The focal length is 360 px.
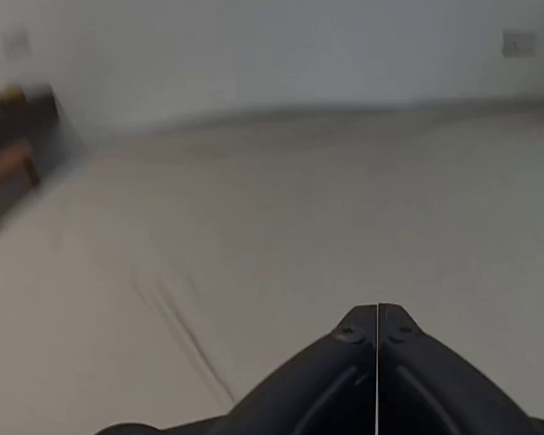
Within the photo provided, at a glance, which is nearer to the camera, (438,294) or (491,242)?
(438,294)

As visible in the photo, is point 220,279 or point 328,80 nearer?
point 220,279

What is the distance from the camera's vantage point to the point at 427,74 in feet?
3.937

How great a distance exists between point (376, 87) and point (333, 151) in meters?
0.476

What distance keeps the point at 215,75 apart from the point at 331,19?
482 mm

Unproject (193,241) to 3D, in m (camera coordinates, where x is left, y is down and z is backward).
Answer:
(0.152, 0.048, -0.688)

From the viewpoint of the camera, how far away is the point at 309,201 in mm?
755

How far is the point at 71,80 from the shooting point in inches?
52.06

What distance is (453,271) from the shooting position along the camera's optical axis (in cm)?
49.4

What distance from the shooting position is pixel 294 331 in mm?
467

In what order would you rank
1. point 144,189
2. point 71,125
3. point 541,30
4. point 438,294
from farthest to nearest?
point 71,125
point 541,30
point 144,189
point 438,294

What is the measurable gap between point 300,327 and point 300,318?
17 mm

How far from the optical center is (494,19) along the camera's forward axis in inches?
41.13

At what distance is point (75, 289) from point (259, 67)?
990 mm

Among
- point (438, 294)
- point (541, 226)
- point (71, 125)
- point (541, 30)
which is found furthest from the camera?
point (71, 125)

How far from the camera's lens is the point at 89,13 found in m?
1.179

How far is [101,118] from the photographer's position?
1399 millimetres

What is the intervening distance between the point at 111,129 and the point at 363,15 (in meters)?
1.118

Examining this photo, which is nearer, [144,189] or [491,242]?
[491,242]

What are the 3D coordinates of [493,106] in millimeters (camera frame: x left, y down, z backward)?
(-848, -418, -1138)

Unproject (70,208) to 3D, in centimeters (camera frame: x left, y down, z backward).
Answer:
(54.6, -0.2, -88.6)

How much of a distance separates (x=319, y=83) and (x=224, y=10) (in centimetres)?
45.5

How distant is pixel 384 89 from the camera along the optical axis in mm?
1250
